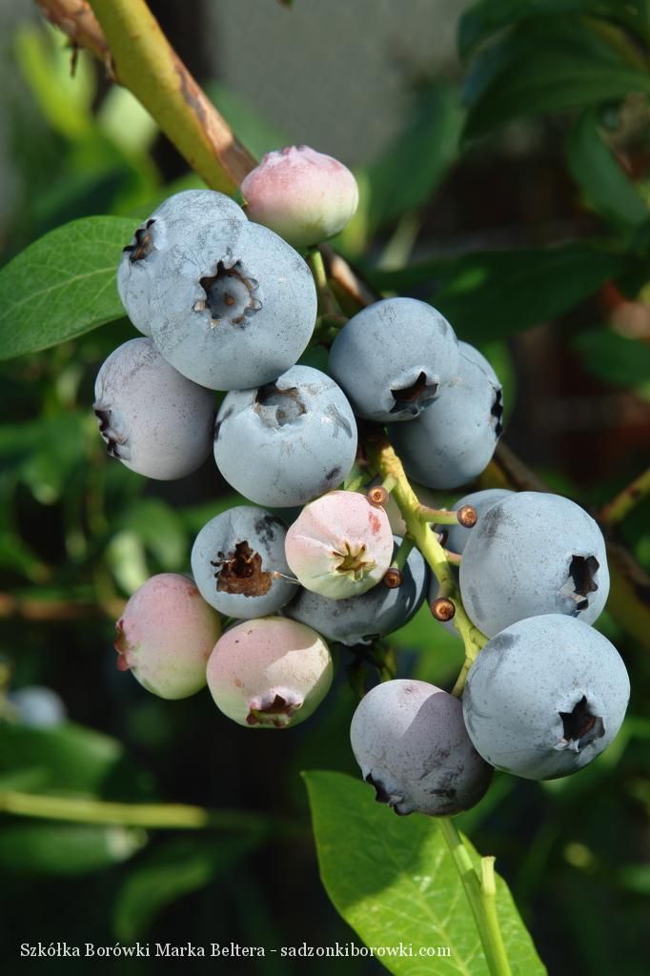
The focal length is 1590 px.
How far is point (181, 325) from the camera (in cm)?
14.4
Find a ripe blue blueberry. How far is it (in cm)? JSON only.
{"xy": [233, 306], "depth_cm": 14.5}
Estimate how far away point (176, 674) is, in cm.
16.0
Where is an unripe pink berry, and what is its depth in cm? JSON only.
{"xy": [167, 637], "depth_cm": 15.8}
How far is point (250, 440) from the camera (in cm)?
14.6
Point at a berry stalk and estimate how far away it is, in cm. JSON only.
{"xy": [427, 547], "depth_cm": 15.1}
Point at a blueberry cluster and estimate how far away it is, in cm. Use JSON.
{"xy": [324, 514], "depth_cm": 14.6}
